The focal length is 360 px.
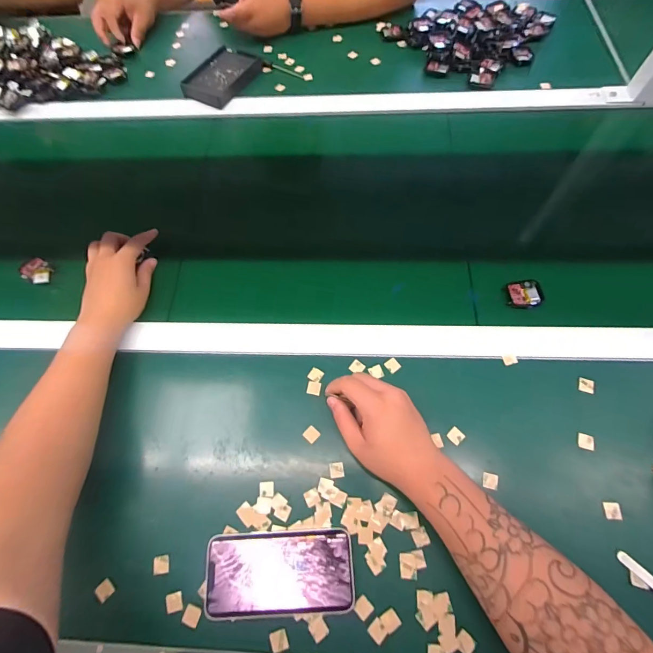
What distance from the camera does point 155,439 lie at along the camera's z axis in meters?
0.423

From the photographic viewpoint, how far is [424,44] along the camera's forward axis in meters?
0.674

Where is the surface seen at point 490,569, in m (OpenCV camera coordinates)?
(0.142, 0.210, 0.314)

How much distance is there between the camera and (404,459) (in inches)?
13.61

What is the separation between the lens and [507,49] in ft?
2.152

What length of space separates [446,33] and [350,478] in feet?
2.556

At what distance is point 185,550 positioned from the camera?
0.382 meters

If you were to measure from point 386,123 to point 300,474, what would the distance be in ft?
1.926

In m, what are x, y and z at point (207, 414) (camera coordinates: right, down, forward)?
(-0.145, 0.107, 0.433)

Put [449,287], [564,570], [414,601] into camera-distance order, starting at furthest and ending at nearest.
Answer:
[449,287], [414,601], [564,570]

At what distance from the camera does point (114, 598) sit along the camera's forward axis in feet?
1.208

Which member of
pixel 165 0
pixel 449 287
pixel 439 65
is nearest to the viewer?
pixel 449 287

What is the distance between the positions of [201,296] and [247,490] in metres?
0.268

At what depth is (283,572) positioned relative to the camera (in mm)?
362

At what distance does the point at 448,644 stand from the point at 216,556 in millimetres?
238

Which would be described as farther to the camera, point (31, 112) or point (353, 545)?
point (31, 112)

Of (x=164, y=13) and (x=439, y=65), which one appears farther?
(x=164, y=13)

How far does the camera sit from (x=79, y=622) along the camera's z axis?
14.01 inches

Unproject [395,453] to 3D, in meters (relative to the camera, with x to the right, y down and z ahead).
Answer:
(0.067, 0.123, 0.347)

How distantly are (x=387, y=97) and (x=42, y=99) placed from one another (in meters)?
0.629

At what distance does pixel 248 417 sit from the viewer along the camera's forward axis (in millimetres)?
430

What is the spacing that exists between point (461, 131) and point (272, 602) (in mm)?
712

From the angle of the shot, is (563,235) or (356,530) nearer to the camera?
(356,530)
